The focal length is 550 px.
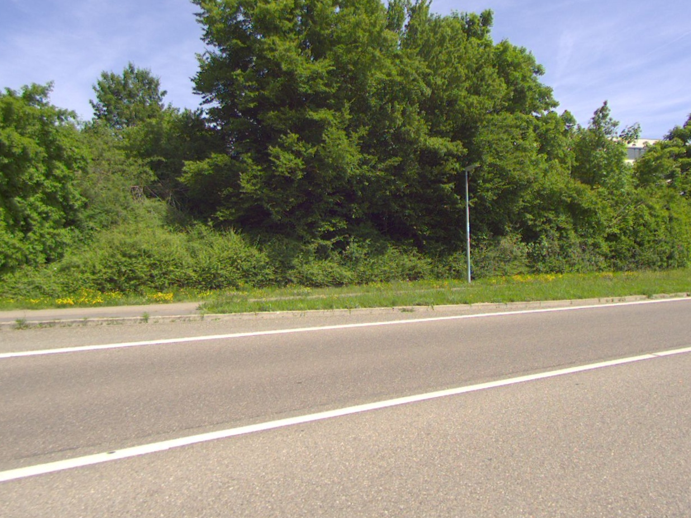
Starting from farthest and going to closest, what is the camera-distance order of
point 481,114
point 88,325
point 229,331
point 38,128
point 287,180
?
1. point 481,114
2. point 287,180
3. point 38,128
4. point 88,325
5. point 229,331

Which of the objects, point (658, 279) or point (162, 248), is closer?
point (162, 248)

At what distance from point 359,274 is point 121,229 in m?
8.01

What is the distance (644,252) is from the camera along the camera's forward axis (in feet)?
95.3

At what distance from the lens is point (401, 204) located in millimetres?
20433

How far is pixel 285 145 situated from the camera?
16701mm

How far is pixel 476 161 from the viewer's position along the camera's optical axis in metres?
20.9

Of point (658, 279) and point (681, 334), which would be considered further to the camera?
point (658, 279)

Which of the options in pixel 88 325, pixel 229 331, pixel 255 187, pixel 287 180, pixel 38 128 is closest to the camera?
pixel 229 331

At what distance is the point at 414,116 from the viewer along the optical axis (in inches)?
721

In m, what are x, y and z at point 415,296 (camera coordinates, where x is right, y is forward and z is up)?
(1.52, 12.36, -0.77)

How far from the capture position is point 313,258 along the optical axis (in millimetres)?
18079

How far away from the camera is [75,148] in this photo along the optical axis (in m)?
13.5

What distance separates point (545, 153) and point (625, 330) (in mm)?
21937

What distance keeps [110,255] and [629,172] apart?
24.0 metres

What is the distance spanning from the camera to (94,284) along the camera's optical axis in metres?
13.3

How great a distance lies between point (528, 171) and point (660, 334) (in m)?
14.3

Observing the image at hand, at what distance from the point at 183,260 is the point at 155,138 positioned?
6.67m

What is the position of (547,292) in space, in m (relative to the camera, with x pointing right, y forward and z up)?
(4.97, 14.17, -0.79)

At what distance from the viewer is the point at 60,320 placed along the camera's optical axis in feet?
29.4

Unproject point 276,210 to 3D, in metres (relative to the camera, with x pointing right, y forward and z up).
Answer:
(-2.20, 17.27, 1.49)

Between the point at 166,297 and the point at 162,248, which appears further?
the point at 162,248

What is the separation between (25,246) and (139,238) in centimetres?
271
